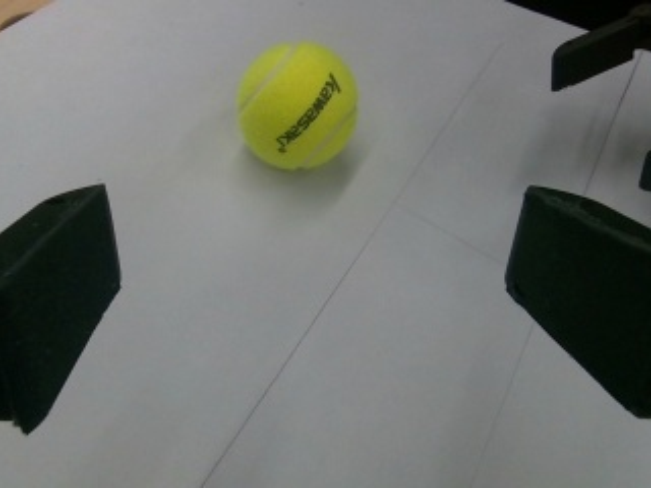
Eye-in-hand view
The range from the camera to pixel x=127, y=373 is 0.187 m.
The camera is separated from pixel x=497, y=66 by 0.343 m.
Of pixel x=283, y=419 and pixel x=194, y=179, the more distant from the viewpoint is pixel x=194, y=179.
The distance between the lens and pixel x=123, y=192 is 0.238 m.
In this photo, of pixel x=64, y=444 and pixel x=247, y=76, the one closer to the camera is pixel x=64, y=444.
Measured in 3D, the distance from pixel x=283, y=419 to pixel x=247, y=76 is 0.167 m.
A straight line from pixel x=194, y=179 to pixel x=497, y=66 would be 0.245 m long.
